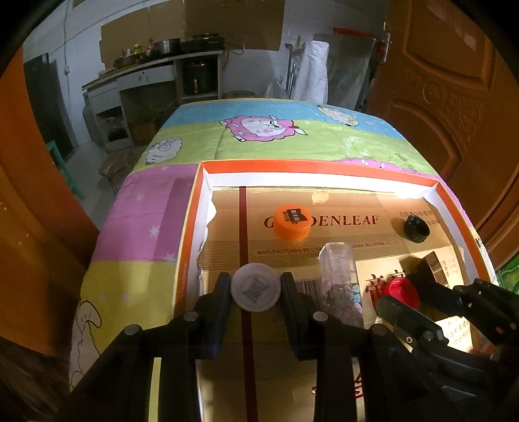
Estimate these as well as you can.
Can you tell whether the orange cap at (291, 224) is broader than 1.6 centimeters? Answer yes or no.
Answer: Yes.
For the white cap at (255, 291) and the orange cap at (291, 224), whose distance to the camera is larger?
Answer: The orange cap.
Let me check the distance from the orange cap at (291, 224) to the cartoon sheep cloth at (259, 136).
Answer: ~17.5 centimeters.
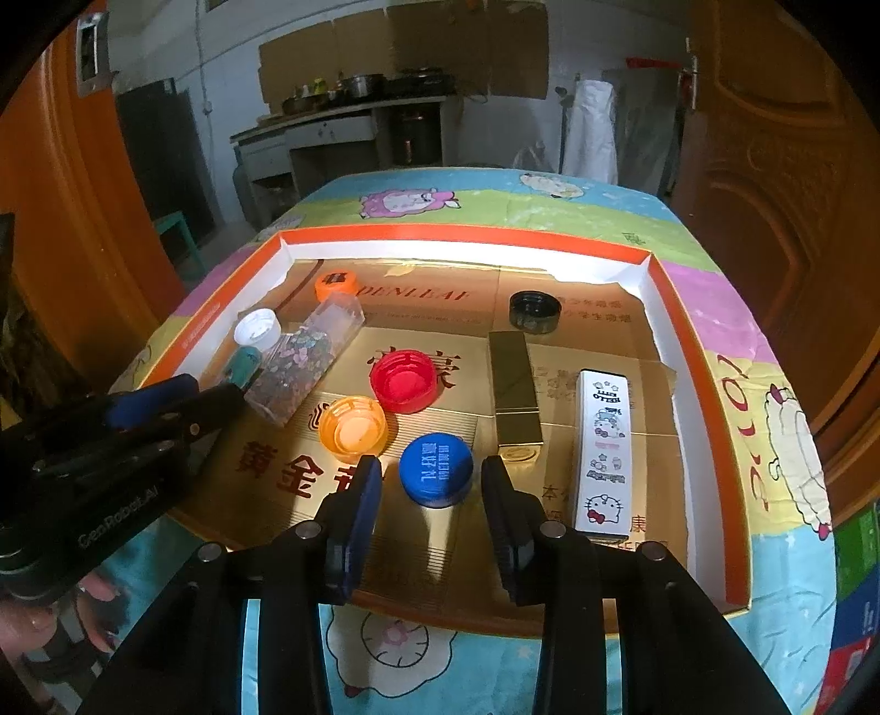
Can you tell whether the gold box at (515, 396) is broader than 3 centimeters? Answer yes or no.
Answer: No.
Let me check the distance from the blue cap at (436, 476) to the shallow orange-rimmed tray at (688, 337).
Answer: ~15.1 centimeters.
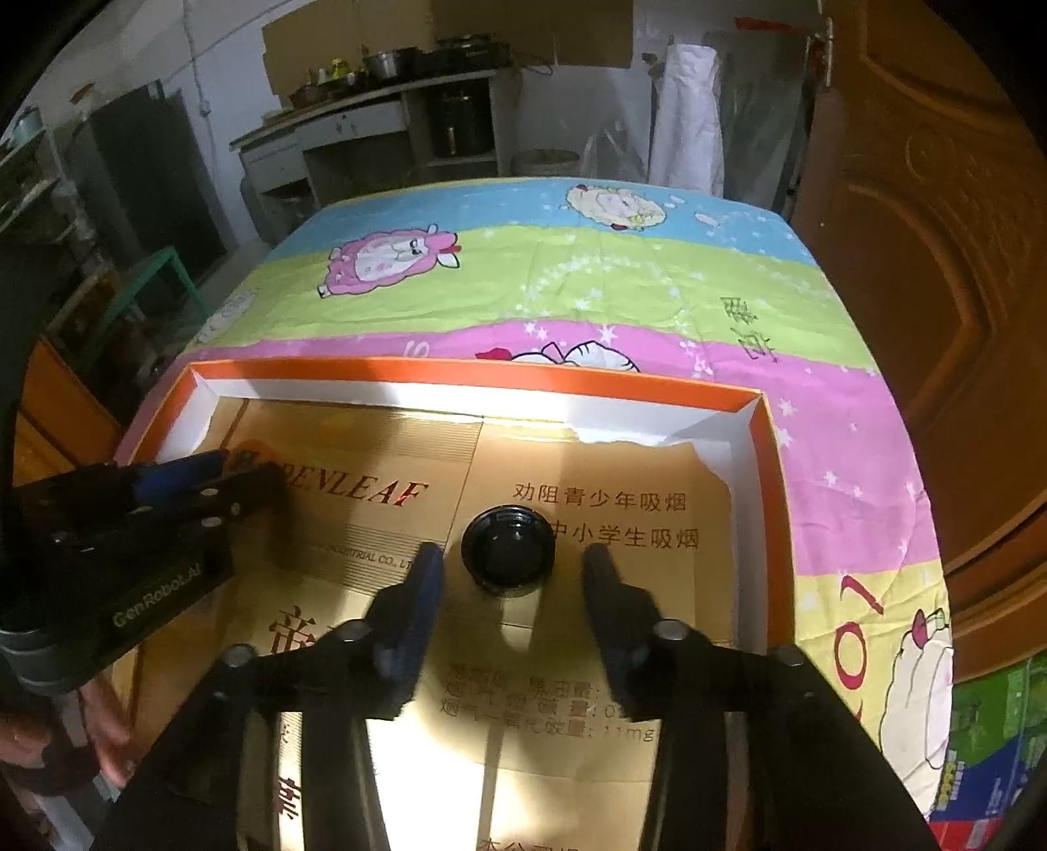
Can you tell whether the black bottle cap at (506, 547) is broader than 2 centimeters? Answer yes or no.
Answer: Yes.
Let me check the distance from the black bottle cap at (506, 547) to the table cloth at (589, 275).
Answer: ~18.7 centimeters.
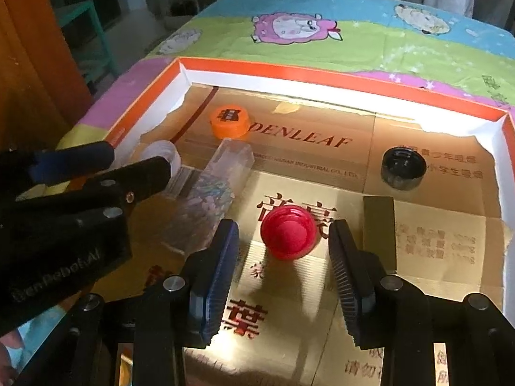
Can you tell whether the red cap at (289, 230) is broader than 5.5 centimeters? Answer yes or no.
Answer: No.
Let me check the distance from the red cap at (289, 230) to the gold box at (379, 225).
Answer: ~5.0 centimeters.
